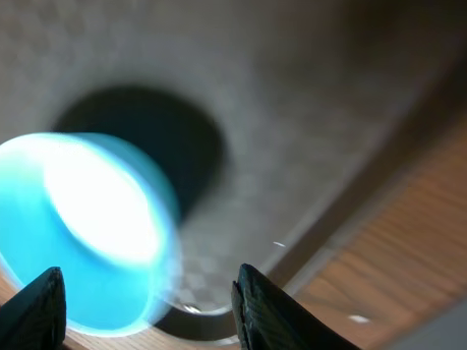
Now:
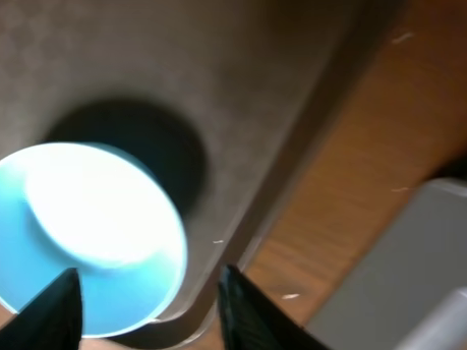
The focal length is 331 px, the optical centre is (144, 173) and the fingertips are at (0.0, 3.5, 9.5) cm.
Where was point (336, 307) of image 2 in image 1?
[418, 344]
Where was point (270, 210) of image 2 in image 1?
[350, 219]
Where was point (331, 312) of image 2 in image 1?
[410, 348]
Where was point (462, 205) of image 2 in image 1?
out of view
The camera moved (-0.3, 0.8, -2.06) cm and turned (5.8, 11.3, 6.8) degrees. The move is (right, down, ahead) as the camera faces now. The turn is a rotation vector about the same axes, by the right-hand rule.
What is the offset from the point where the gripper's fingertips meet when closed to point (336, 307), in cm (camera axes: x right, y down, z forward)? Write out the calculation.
Match in image 1: (418, 344)
Lens distortion: small
Without the rotation = (418, 344) rotated by (-5.8, -11.3, -6.8) degrees = (350, 334)
Disparity in y = 334 − 307 = 27 px
Pixels from centre = 334 − 173 = 161 px
Depth = (focal length × move down − pixels from centre × move ahead) ÷ disparity = (331 × 0.8 − 161 × (-2.06)) ÷ 27 = (264.8 − (-331.66)) ÷ 27 = 596.46 ÷ 27 = 22.1 cm
Right of the camera ≈ 12.9 cm
Down from the camera ≈ 9.1 cm
From the fingertips = (right, down, depth) − fingertips = (12.9, 9.1, 22.1) − (0.0, 3.5, 9.5) = (12.9, 5.6, 12.6) cm
Would the fingertips close on that exact spot? no
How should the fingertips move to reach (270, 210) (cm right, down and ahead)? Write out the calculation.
Match in image 1: (350, 219)
Lens distortion: small
Without the rotation = (350, 219) rotated by (-5.8, -11.3, -6.8) degrees = (276, 228)
Disparity in y = 228 − 210 = 18 px
Pixels from centre = 228 − 173 = 55 px
Depth = (focal length × move down − pixels from centre × move ahead) ÷ disparity = (331 × 0.8 − 55 × (-2.06)) ÷ 18 = (264.8 − (-113.3)) ÷ 18 = 378.1 ÷ 18 = 21.0 cm
Right of the camera = (x − centre x) × depth ÷ focal length = (270 − 144) × 21.0 ÷ 331 = 8.0 cm
Down from the camera = (y − centre y) × depth ÷ focal length = (210 − 173) × 21.0 ÷ 331 = 2.3 cm
From the fingertips = (right, down, depth) − fingertips = (8.0, 2.3, 21.0) − (0.0, 3.5, 9.5) = (8.0, -1.2, 11.5) cm
Would the fingertips close on that exact spot? no
